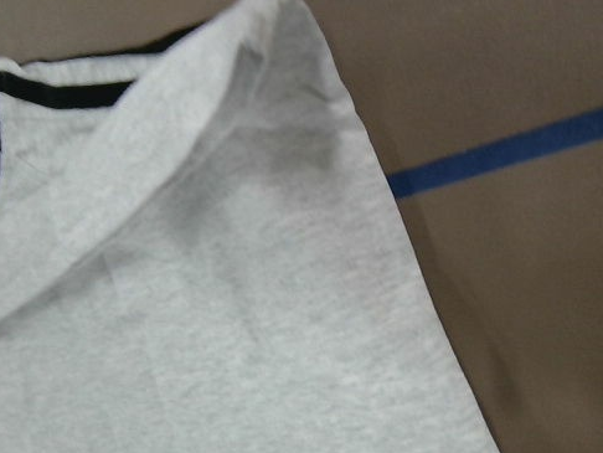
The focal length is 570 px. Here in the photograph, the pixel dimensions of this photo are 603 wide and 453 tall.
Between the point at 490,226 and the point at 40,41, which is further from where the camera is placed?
the point at 40,41

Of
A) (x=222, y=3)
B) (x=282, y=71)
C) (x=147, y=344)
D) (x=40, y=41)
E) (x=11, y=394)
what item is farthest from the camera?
(x=11, y=394)

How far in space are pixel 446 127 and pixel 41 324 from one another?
0.746 ft

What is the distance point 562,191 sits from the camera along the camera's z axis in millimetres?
185

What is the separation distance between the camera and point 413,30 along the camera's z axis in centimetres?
20.4

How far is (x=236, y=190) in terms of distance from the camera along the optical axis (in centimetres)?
22.9

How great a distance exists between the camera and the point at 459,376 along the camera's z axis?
200 millimetres

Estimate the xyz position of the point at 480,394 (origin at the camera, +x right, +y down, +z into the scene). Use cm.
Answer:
(6.4, 6.0, 20.3)

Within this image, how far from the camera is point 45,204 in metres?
0.288

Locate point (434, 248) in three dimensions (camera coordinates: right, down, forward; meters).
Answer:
(0.049, 0.008, 0.207)

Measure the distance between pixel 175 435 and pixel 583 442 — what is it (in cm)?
17.2

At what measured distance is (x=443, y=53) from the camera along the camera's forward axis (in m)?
0.200

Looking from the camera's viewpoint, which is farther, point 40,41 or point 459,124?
point 40,41

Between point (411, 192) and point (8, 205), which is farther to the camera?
point (8, 205)

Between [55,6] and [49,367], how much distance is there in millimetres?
182

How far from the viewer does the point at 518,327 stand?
195 mm

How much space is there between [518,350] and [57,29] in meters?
0.255

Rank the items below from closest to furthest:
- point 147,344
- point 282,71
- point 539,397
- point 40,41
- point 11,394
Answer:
1. point 539,397
2. point 282,71
3. point 147,344
4. point 40,41
5. point 11,394

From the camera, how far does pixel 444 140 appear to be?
0.202m

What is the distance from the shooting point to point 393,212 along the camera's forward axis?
0.679ft

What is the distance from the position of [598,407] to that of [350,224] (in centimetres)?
10.5

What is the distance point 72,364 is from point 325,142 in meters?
0.179

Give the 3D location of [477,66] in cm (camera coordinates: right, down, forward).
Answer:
(6.0, -5.5, 19.5)
